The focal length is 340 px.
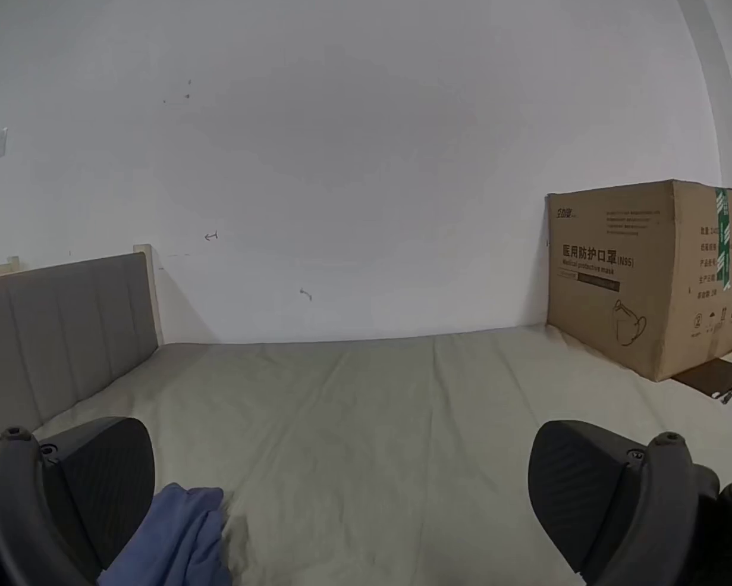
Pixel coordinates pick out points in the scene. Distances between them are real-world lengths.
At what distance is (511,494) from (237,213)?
3.637 feet

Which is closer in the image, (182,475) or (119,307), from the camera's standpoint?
(182,475)

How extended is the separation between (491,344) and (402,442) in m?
0.577

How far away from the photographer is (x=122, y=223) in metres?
1.074

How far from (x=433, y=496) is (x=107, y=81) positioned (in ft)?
5.721

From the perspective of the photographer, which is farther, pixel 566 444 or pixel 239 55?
pixel 239 55

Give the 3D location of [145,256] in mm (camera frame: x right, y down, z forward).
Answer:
(-808, -120, 1063)

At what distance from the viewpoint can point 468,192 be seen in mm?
1123

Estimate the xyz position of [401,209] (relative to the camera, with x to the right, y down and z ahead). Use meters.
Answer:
(0.121, -0.282, 1.125)

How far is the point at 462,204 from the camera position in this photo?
1132 mm

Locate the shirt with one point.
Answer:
[167, 555]

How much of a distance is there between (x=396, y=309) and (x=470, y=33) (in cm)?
109.0

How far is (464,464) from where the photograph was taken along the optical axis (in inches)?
19.93

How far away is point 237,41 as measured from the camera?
96.3 cm

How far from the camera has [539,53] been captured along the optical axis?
1005 mm

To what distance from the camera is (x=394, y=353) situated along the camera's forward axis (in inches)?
40.65

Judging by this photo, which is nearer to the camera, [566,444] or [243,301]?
[566,444]

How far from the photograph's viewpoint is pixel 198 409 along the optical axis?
2.257ft
